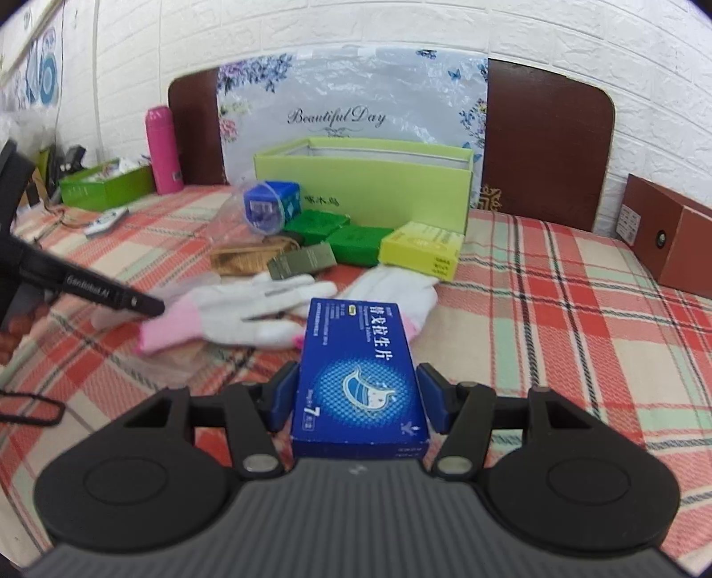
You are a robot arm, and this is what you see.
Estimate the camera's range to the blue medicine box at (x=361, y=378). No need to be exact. approx. 12 centimetres
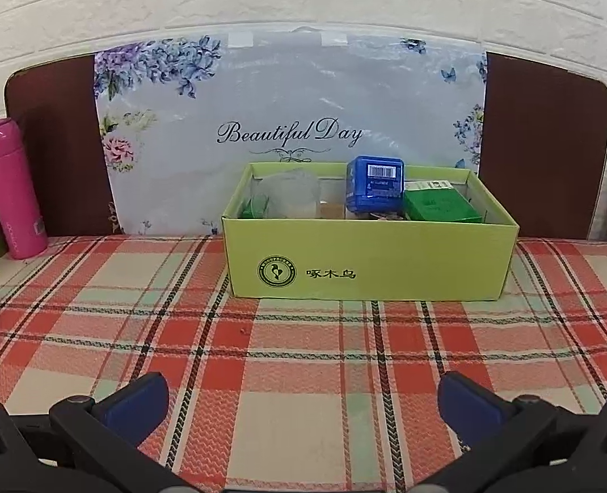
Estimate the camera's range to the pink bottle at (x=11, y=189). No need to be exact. approx. 47 centimetres
